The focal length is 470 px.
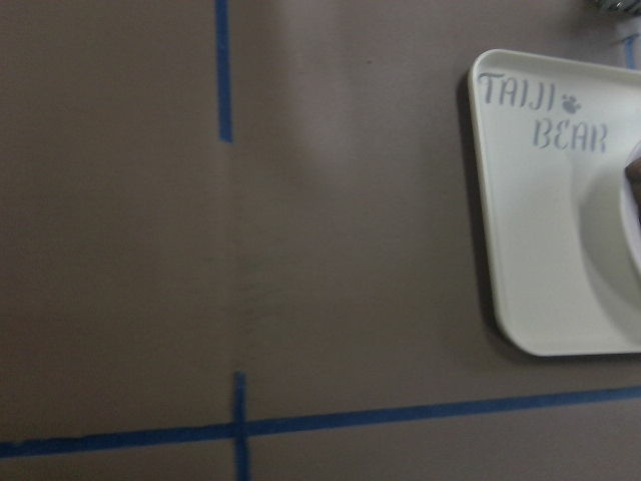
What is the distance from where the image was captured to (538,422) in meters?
0.343

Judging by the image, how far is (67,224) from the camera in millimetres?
332

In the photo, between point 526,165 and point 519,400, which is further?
point 526,165

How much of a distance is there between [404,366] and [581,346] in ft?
0.463

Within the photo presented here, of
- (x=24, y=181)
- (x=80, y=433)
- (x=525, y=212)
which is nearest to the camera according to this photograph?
(x=80, y=433)

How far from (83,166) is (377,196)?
8.62 inches

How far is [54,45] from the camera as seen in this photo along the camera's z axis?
349 mm

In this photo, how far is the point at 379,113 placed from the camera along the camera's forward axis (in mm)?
374

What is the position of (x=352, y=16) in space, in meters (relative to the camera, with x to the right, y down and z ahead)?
(0.026, -0.189, 0.387)

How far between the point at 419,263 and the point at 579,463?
187 millimetres

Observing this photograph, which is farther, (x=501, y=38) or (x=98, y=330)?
(x=501, y=38)

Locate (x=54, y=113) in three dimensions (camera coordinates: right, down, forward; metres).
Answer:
(-0.198, -0.096, 0.346)

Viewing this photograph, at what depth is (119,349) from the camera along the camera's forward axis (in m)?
0.321

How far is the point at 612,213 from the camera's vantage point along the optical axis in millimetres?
382

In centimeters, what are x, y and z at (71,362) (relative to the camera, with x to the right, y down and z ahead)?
(-16.7, 8.0, 31.1)

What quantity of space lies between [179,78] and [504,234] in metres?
0.280

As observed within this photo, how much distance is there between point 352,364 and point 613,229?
0.241 metres

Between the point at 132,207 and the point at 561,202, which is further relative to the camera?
the point at 561,202

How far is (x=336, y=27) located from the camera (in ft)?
1.259

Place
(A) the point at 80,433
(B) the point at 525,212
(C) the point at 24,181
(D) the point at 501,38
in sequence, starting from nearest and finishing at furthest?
(A) the point at 80,433
(C) the point at 24,181
(B) the point at 525,212
(D) the point at 501,38

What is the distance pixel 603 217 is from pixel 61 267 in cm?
41.8

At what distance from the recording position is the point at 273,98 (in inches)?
14.40

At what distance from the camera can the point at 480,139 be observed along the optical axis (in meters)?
0.375
